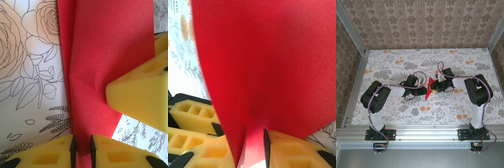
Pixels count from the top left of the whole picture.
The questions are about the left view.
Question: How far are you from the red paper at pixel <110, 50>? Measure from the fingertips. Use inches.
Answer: 2.3 inches

